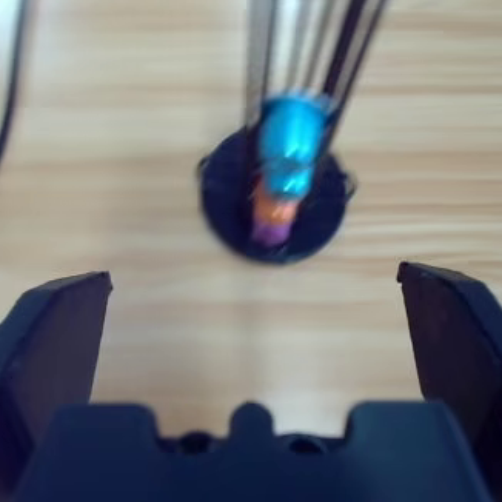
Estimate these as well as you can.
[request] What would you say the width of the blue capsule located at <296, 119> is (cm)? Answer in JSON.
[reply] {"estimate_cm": 2.7}
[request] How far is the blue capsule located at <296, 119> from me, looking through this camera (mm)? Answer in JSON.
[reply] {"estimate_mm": 195}
